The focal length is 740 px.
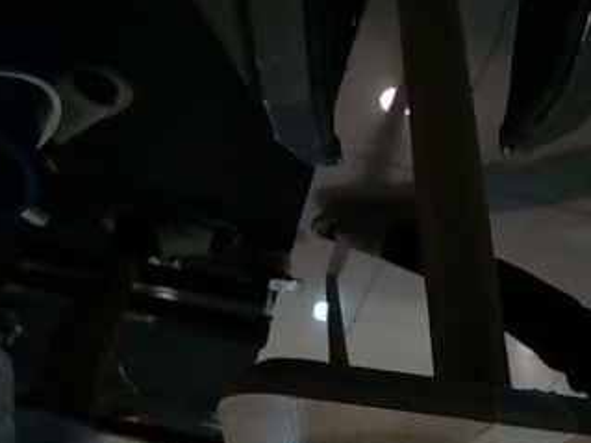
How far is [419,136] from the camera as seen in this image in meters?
0.52

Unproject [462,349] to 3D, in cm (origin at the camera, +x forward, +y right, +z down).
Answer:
(45.7, 10.4, 8.0)

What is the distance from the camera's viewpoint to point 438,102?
0.52m

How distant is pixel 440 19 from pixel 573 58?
0.49 m

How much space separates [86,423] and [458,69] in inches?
34.74

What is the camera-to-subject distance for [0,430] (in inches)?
38.41

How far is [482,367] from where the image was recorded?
0.45m

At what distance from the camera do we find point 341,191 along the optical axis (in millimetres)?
1349

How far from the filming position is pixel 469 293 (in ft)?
1.53

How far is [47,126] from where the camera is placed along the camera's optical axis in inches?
42.17

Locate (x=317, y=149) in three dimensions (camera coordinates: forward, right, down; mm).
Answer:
(101, 3, -10)

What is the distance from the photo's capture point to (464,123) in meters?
0.51

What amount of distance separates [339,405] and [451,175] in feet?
0.81

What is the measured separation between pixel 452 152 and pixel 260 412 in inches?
10.41

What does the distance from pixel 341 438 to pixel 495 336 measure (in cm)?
18.0

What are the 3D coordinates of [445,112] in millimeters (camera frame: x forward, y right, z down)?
(513, 104, -76)

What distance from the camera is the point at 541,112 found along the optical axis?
9.0cm
